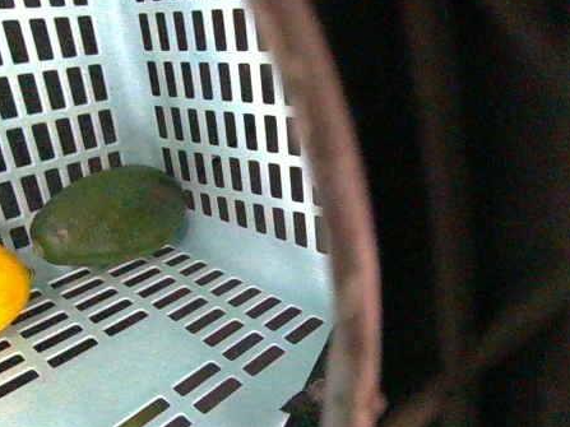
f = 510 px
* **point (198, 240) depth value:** 0.324 m.
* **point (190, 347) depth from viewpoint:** 0.251 m.
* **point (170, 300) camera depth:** 0.281 m.
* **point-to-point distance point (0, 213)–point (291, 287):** 0.169 m.
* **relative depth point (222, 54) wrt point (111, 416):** 0.056 m.
